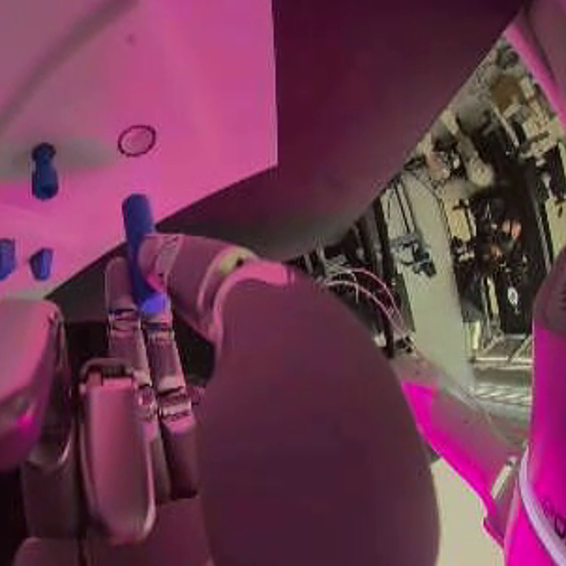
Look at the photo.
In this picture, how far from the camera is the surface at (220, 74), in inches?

It's roughly 4.7 inches from the lens.

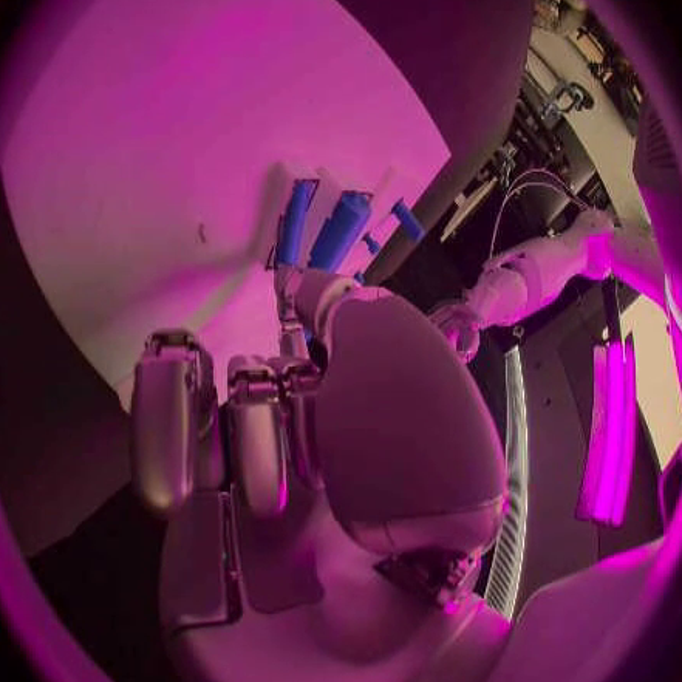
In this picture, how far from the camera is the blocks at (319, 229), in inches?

It's roughly 5.3 inches from the lens.

